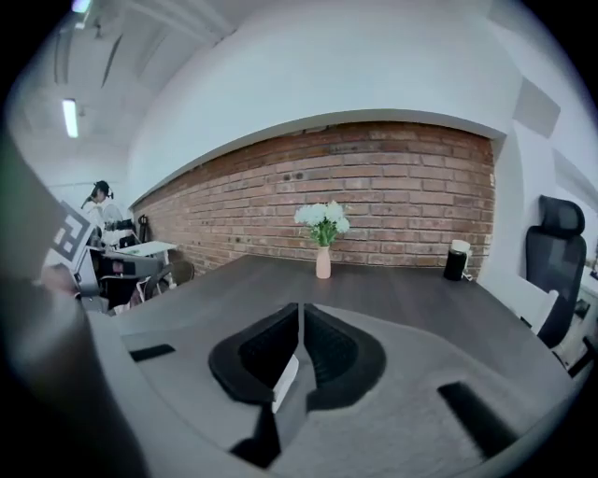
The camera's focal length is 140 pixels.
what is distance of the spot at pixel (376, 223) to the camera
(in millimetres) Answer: It's 606 millimetres away.
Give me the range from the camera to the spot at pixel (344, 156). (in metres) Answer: The spot at pixel (344, 156) sits about 0.601 metres away.
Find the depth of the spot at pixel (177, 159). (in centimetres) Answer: Looks like 87.0 centimetres.
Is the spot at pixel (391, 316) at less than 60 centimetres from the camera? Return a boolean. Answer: true
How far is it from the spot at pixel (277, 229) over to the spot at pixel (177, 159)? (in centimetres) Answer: It comes to 107.1 centimetres.
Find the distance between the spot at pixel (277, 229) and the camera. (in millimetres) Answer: Maybe 791 millimetres.
